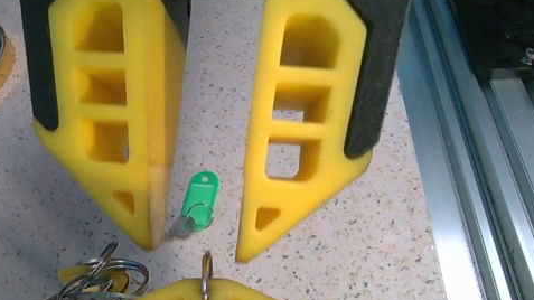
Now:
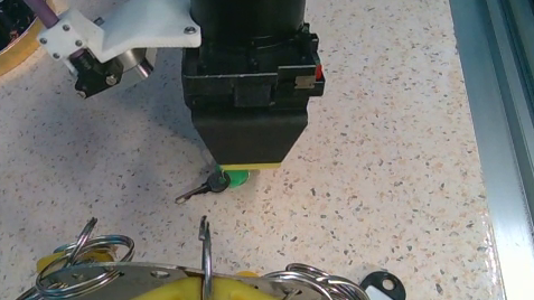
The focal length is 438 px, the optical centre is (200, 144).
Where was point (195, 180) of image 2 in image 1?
[161, 225]
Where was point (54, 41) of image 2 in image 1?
moved
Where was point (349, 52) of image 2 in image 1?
hidden
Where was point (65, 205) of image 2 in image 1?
[32, 255]
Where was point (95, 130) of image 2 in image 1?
[60, 176]
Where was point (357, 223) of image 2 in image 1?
[317, 262]
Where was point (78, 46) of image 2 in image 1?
moved
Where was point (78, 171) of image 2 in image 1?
[44, 220]
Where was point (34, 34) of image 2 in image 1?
out of view
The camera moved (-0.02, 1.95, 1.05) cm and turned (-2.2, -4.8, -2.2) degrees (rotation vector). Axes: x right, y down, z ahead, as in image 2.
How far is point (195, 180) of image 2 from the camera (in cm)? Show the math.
Same point in image 1: (161, 225)
Lens distortion: small
Without the rotation = (161, 225) rotated by (2.2, 4.8, 2.2) degrees = (195, 207)
Shift in y = 207 - 180 = 27 px
Pixels from centre = 207 - 144 = 63 px
Depth = (focal length * move down - pixels from centre * move ahead) / shift = (438 * 1.95 - 63 * 1.05) / 27 = (854.1 - 66.15) / 27 = 787.95 / 27 = 29.2 cm
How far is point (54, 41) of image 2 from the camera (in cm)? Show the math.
Same point in image 1: it moved, so can't triangulate
Depth: about 20.4 cm
